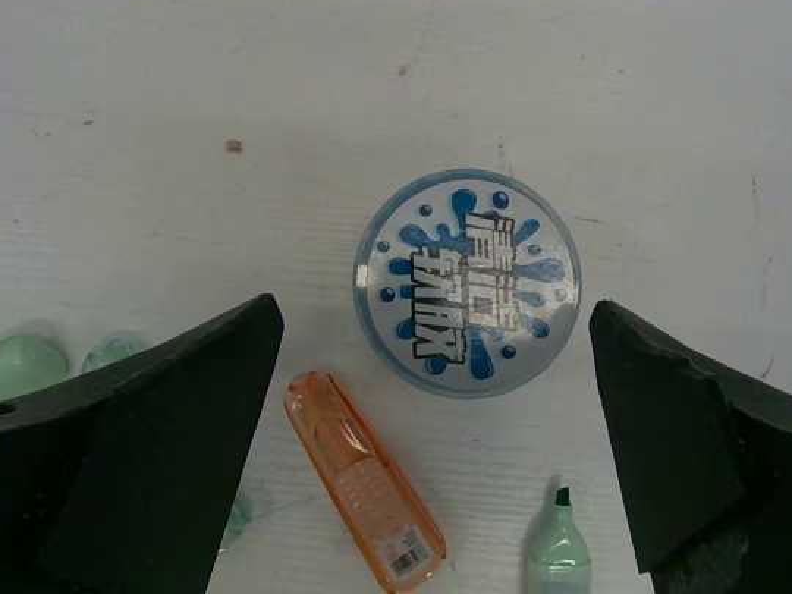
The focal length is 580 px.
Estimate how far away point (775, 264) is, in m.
0.243
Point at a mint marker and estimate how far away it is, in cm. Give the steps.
Position in the image: (561, 561)
Opposite edges: (533, 541), (584, 541)
Apparent size = 584 - 533 = 51 px
Actual size: about 1.9 cm
Depth = focal length * actual size / apparent size = 580 * 1.9 / 51 = 21.6 cm
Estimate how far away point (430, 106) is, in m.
0.234
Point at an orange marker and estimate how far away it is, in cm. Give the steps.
Position in the image: (401, 541)
Opposite edges: (331, 496), (392, 461)
Apparent size = sqrt((392 - 331)^2 + (496 - 461)^2) = 70 px
Actual size: about 2.4 cm
Depth = focal length * actual size / apparent size = 580 * 2.4 / 70 = 19.9 cm
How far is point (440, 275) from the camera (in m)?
0.159
